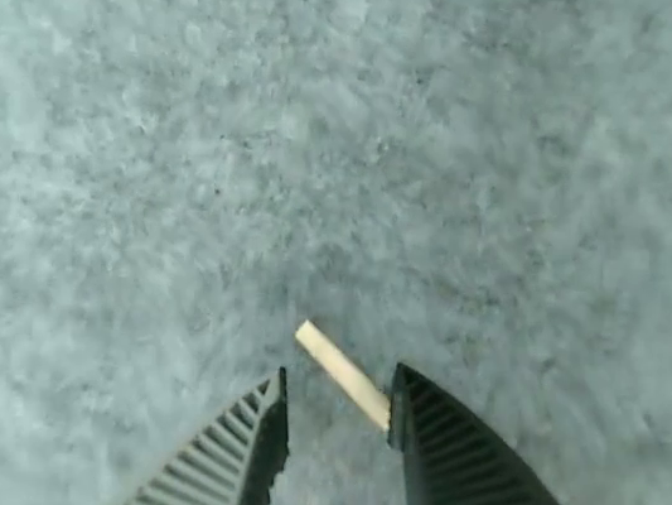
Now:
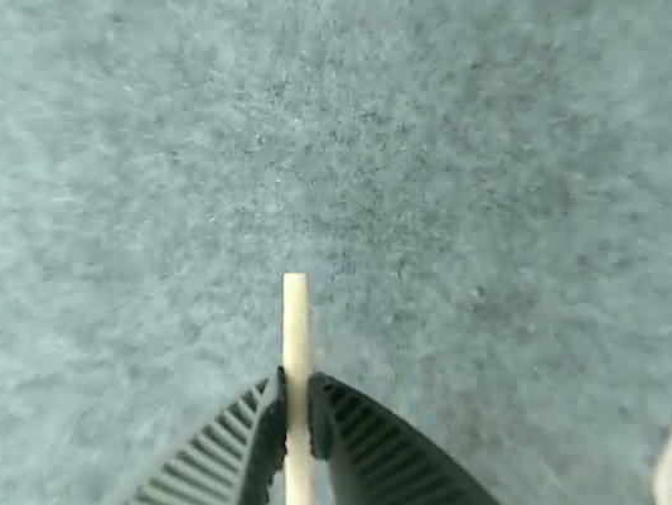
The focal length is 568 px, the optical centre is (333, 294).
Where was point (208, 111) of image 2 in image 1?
[309, 86]
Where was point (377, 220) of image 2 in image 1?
[527, 295]
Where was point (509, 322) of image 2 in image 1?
out of view
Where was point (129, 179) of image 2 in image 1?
[166, 171]
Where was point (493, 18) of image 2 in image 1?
out of view
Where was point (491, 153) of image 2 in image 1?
out of view
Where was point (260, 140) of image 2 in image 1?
[379, 146]
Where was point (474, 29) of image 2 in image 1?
out of view
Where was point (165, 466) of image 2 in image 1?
on the gripper
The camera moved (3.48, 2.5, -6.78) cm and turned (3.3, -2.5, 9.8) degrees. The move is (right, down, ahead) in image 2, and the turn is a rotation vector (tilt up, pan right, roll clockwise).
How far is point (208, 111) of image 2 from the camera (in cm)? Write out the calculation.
In image 1: (309, 86)
Lens distortion: small
Corrected for the turn = (309, 86) rotated by (-3.3, 2.5, -9.8) degrees = (302, 127)
Shift in x = 302 - 208 = 94 px
Pixels from centre = 302 - 333 = -31 px
Depth = (focal length * move right - pixels from centre * move ahead) / shift = (568 * 3.48 - (-31) * (-6.78)) / 94 = (1976.64 - 210.18) / 94 = 1766.46 / 94 = 18.8 cm
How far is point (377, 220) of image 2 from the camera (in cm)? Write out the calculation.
In image 1: (527, 295)
Lens distortion: small
Corrected for the turn = (527, 295) rotated by (-3.3, 2.5, -9.8) degrees = (555, 292)
Shift in x = 555 - 377 = 178 px
Pixels from centre = 555 - 333 = 222 px
Depth = (focal length * move right - pixels from centre * move ahead) / shift = (568 * 3.48 - 222 * (-6.78)) / 178 = (1976.64 - (-1505.16)) / 178 = 3481.8 / 178 = 19.6 cm
